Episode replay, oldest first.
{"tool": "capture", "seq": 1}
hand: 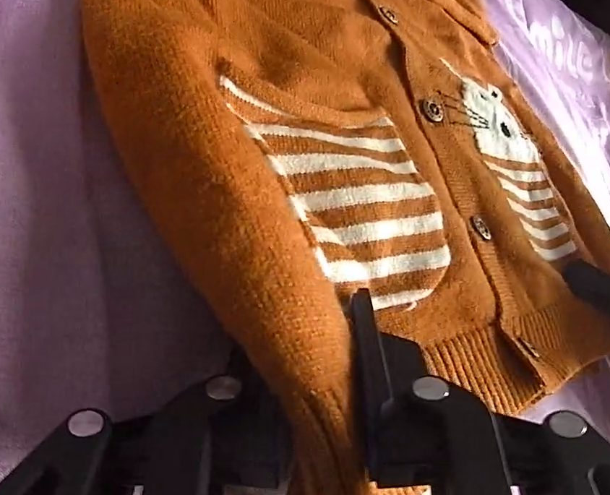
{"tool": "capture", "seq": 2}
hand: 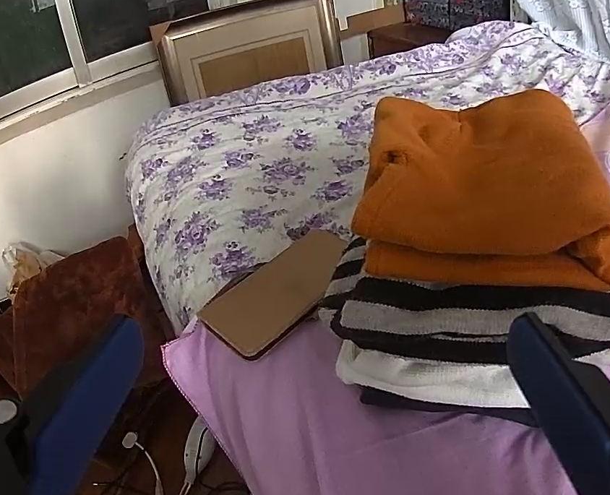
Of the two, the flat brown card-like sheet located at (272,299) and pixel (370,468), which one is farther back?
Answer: That's the flat brown card-like sheet located at (272,299).
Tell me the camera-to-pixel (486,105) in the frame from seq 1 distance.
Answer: 23.5 centimeters.
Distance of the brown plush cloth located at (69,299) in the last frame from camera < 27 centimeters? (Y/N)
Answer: N
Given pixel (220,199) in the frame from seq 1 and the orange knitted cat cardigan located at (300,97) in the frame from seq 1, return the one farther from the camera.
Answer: The orange knitted cat cardigan located at (300,97) in the frame from seq 1, it's more distant.
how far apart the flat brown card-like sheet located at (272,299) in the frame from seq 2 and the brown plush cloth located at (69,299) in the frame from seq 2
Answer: It's about 37.0 centimeters.
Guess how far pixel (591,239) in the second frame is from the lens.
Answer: 18.6 centimeters, roughly.
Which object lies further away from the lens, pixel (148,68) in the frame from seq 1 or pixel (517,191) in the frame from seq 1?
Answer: That would be pixel (517,191) in the frame from seq 1.
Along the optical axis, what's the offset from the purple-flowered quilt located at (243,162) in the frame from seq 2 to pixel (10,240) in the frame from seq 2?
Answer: I'd say 78.3 centimeters.
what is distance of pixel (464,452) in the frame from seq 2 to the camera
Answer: Maybe 27.9 centimeters.
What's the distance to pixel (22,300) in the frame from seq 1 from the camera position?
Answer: About 9.8 centimeters.
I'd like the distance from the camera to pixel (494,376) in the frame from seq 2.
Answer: Approximately 25.8 centimeters.
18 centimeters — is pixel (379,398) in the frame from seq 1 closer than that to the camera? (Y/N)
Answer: Y
